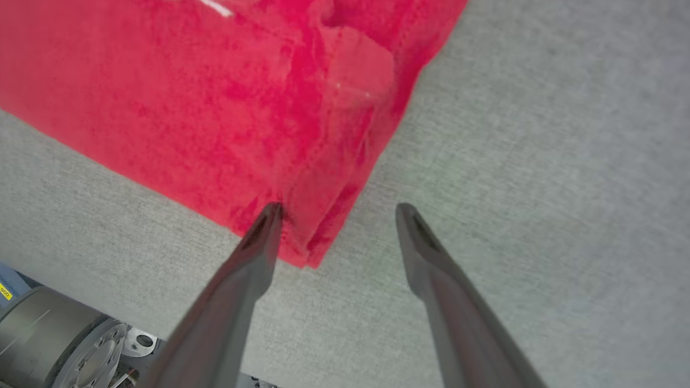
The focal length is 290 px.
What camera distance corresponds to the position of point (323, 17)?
0.09m

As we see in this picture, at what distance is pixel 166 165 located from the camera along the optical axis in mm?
114

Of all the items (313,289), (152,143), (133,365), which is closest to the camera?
(152,143)

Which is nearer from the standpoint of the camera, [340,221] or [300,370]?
[340,221]

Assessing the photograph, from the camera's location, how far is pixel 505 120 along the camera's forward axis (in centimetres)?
10.4

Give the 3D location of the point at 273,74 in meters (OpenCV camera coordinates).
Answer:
(-0.025, -0.042, 0.098)

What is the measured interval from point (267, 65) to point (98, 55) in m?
0.06

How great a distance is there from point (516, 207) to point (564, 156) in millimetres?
25

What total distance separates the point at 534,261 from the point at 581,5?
0.316 feet

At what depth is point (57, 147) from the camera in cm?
11.7

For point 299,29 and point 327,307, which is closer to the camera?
point 299,29

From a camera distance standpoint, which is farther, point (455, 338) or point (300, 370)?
point (300, 370)

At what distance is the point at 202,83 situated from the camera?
0.331 feet

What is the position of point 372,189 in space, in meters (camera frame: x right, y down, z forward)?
(0.011, -0.002, 0.115)

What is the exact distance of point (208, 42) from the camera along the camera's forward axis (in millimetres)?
96

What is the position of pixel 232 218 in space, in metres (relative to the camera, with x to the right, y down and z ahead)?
(-0.048, 0.010, 0.120)

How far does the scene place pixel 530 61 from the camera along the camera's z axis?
9.8 centimetres

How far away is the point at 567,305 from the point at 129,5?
0.21 metres

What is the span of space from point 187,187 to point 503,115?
12.6 centimetres

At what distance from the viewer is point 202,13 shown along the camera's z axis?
92 mm

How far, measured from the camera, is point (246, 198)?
11.6 cm

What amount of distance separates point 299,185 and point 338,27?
5.5 centimetres

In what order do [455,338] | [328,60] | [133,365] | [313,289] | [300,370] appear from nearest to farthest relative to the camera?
[455,338] < [328,60] < [313,289] < [300,370] < [133,365]
